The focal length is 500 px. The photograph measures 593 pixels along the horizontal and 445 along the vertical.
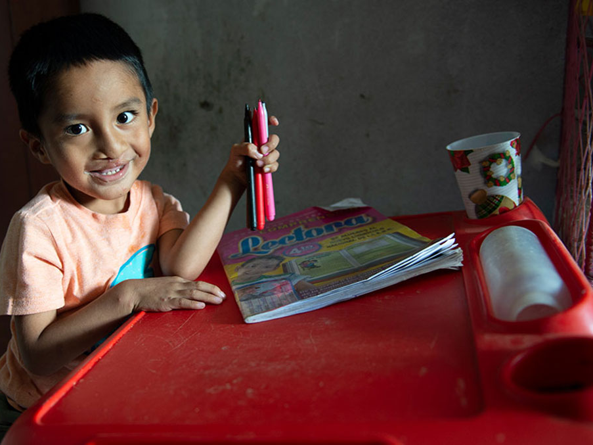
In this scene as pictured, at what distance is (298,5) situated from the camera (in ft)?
4.00

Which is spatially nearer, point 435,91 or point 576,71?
point 576,71

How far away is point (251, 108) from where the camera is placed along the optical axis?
51.7 inches

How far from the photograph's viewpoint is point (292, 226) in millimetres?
982

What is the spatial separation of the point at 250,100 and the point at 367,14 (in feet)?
1.18

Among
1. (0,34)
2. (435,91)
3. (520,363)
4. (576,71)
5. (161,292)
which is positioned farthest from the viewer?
(0,34)

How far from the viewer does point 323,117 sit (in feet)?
4.17

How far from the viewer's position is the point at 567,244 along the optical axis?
99cm

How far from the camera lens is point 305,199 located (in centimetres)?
135

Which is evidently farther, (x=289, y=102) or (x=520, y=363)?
(x=289, y=102)

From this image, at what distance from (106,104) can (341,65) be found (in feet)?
2.09

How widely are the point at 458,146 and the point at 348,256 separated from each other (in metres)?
0.38

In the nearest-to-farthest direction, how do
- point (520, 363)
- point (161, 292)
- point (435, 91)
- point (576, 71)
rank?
point (520, 363), point (161, 292), point (576, 71), point (435, 91)

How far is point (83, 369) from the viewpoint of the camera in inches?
21.4

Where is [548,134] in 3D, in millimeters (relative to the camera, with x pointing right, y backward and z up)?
(561, -1117, 196)

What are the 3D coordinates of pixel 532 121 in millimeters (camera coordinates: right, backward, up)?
(527, -1123, 225)

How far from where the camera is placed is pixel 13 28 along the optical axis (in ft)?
4.52

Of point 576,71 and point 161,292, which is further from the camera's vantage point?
point 576,71

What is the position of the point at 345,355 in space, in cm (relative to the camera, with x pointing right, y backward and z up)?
(5, -50, -13)

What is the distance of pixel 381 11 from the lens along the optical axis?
1.16m

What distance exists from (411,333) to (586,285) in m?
0.17

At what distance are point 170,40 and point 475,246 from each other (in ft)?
3.26

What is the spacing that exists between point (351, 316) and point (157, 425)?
26 cm
